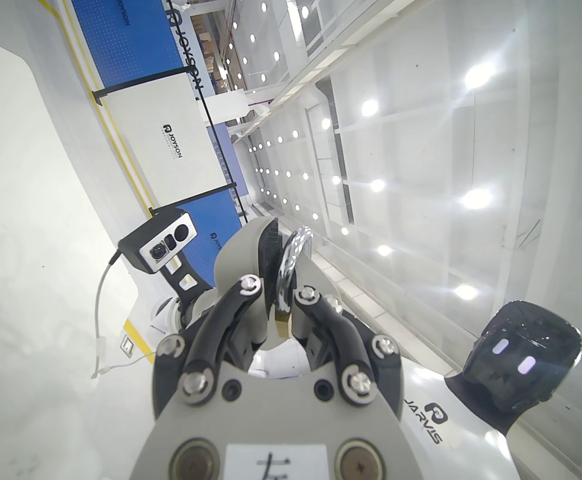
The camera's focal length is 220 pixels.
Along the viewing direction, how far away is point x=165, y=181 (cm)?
298.8 cm
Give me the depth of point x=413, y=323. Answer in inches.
309.6 in
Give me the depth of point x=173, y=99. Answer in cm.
266.8 cm
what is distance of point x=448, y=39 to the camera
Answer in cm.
428.3 cm
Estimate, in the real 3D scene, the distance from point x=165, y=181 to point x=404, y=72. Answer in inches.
253.7 in
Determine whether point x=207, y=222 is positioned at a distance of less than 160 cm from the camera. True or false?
false
